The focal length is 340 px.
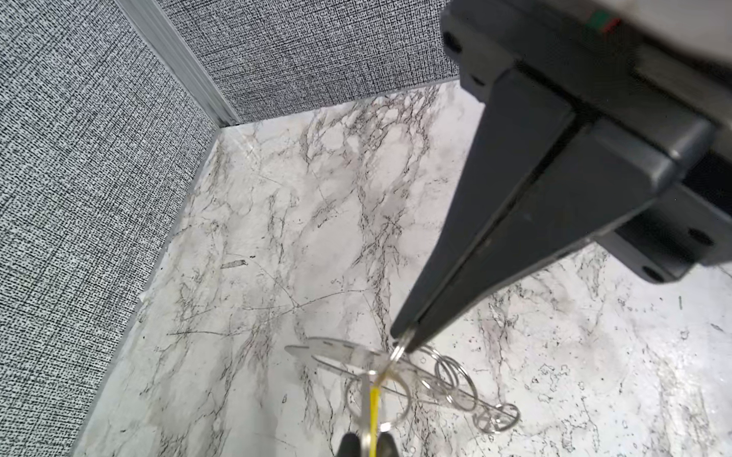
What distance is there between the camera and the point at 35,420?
405mm

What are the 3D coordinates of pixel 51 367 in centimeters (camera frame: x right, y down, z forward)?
(-40.9, 16.9, 42.8)

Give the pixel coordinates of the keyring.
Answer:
(329, 351)

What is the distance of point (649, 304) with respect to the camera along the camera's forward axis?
0.298 m

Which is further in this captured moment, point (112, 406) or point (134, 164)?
point (134, 164)

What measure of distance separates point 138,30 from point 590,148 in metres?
0.729

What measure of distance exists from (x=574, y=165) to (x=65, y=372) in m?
0.607

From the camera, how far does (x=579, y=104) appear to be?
8.3 centimetres

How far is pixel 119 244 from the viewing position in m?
0.527

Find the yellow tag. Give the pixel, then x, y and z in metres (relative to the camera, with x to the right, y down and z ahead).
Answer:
(374, 416), at (0.002, 0.046, 0.085)

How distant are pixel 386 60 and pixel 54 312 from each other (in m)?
0.605

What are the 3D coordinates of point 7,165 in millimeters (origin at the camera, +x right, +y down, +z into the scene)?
(-435, -70, 420)

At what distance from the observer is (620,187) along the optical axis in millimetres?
77

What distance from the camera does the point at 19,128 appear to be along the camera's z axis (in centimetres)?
43.4

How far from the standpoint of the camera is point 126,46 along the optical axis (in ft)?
1.882

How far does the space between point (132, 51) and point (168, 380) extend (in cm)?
49.8

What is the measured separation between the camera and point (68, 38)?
496 millimetres

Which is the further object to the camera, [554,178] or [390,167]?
[390,167]

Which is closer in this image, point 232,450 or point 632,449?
point 632,449
